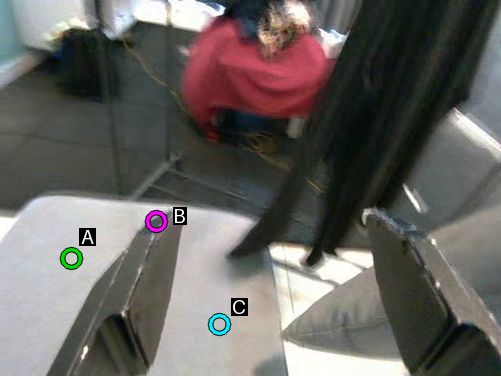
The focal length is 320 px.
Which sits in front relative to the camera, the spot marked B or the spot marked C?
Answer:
spot marked B
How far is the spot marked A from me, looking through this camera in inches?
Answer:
22.8
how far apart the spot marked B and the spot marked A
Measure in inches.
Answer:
22.9
